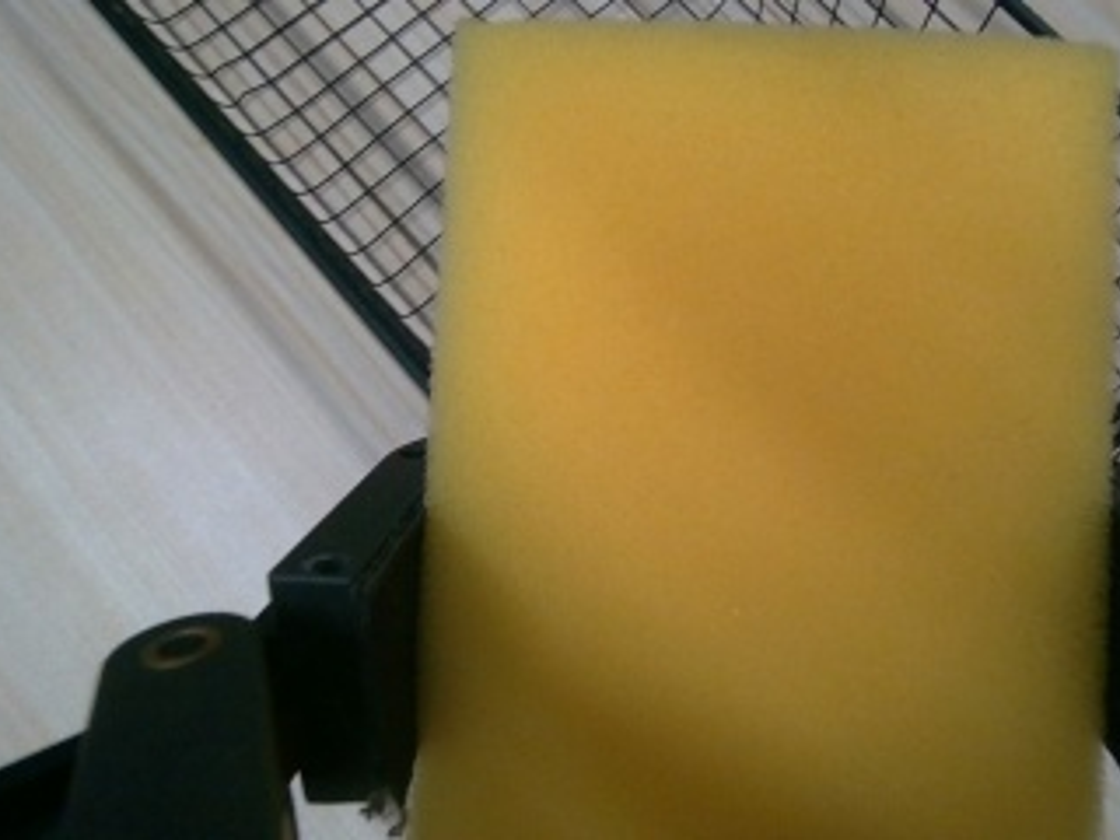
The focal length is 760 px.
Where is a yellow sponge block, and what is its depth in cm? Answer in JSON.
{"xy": [764, 621], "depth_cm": 7.1}
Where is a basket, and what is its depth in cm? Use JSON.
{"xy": [306, 82], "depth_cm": 24.3}
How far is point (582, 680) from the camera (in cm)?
7.2
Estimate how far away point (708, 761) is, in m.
0.072
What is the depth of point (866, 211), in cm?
7.0
